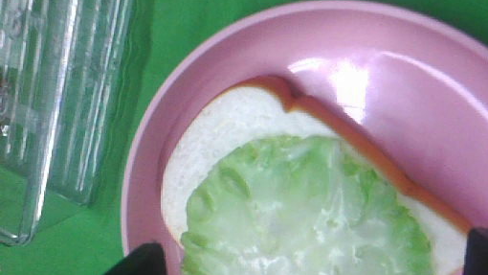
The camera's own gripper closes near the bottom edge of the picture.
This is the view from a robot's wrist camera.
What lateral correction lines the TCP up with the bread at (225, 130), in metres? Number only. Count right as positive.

-0.036

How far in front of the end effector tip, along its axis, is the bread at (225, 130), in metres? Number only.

0.116

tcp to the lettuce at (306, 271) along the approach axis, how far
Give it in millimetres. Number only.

81

